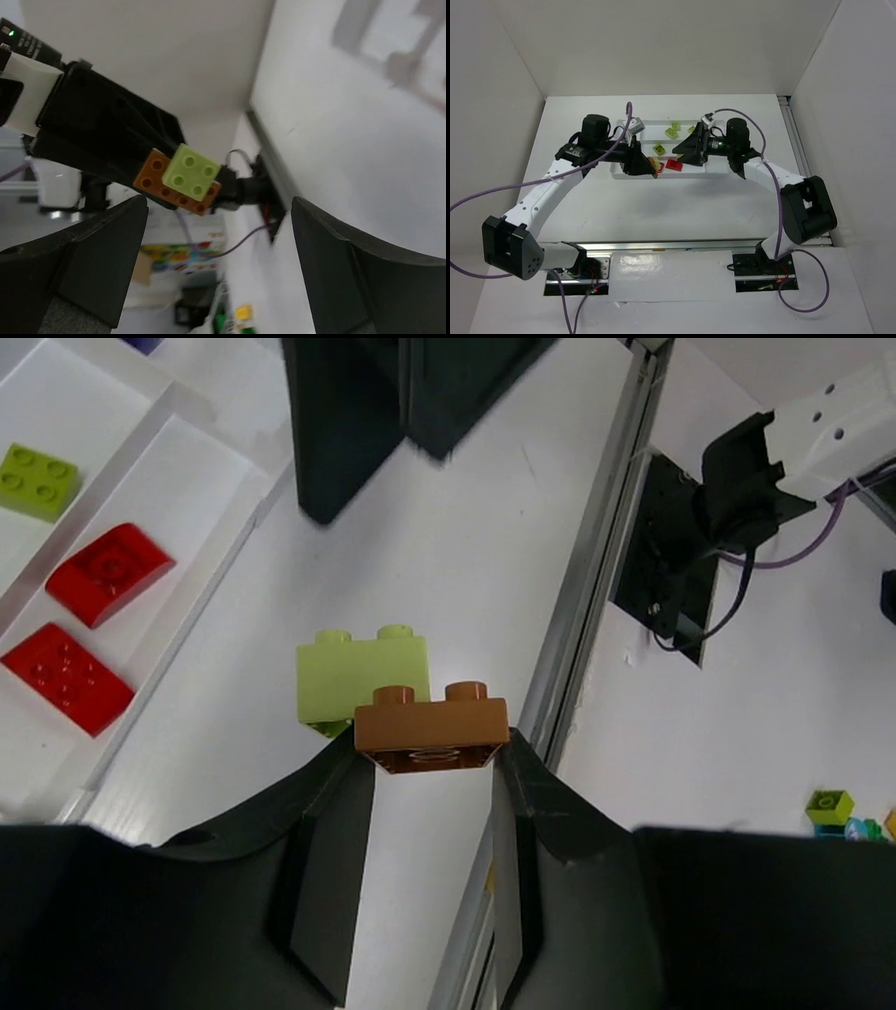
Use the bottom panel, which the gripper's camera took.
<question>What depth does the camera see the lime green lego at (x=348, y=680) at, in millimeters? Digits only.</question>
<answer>131</answer>
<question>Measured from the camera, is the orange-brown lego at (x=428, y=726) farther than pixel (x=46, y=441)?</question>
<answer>No</answer>
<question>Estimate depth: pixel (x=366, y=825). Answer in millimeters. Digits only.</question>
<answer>133</answer>
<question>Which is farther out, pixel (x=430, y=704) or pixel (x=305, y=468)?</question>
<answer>pixel (x=305, y=468)</answer>
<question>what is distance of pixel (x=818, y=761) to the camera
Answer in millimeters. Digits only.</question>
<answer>602</answer>
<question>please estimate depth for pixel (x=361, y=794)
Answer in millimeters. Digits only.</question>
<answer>127</answer>
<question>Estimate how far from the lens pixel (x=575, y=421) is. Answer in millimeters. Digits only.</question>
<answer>545</answer>
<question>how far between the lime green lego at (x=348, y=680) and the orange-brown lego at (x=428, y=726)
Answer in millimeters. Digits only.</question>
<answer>28</answer>
